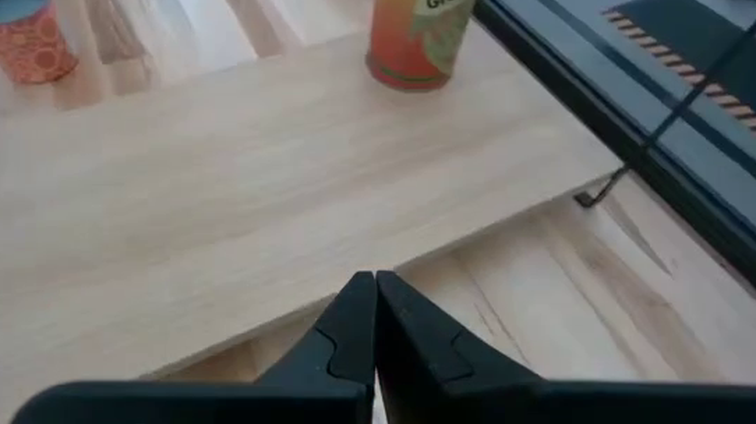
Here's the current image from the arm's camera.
Operator: How far is the can @ 9,7 laterally from where the fingertips are (centimeters)? Tell me briefly.
Robot: Close to 27.3 cm to the left.
Operator: How far does the TCP still need to travel forward to reach the level of the can @ 9,7 (centimeters)? Tell me briefly.
Robot: Roughly 30.2 cm ahead of the tips.
Operator: How far is the can @ 9,7 from the tool's pointing line, up or down, in the wrist camera image (centimeters)? Tell me briefly.
Robot: I'd say 8.5 cm up.
